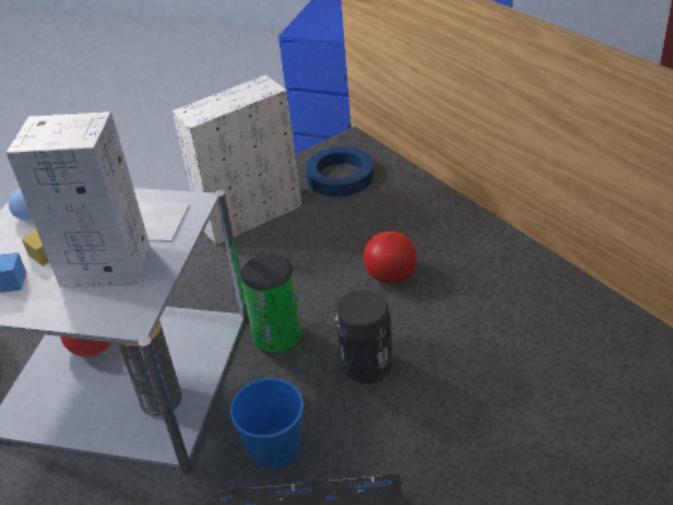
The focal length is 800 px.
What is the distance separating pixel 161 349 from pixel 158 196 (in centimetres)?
18.9

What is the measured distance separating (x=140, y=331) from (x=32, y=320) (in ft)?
0.402

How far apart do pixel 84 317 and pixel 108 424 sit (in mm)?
213

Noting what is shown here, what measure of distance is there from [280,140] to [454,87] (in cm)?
26.7

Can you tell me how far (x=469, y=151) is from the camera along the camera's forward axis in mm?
1217

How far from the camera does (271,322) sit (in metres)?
1.015

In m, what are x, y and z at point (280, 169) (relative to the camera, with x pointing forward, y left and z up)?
(1.224, 0.086, 0.128)

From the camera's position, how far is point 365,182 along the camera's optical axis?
1307 millimetres

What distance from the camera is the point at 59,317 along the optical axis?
82.5 centimetres

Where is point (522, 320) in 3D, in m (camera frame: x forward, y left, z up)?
(1.070, -0.241, -0.088)

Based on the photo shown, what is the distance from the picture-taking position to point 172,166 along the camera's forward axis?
2.835 metres

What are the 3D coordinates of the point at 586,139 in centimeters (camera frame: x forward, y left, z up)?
(101.2, -31.0, 14.1)

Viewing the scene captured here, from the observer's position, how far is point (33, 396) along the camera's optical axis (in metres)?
1.022

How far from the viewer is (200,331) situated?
108.8 centimetres

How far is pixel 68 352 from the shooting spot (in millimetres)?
1076

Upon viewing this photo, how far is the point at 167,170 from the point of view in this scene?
281.6 cm
